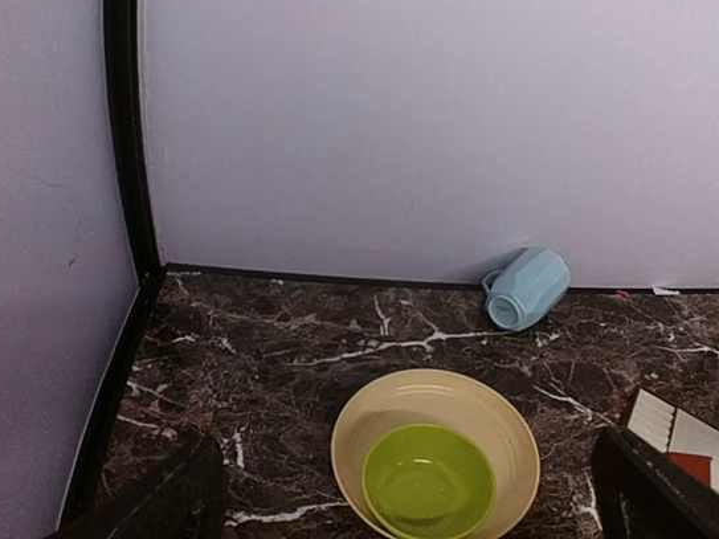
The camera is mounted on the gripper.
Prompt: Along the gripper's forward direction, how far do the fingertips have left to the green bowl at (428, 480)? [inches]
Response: 6.9 inches

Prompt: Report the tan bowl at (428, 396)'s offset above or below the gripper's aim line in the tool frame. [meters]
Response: down: 0.262 meters

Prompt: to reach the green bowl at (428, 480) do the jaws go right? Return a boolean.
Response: true

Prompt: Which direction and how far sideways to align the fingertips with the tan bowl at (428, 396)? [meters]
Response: right: 0.025 meters

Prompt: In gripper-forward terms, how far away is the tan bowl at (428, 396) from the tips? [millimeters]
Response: 277 millimeters

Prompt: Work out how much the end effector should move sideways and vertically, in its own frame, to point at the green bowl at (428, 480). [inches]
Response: right: 0.9 inches, down: 10.7 inches

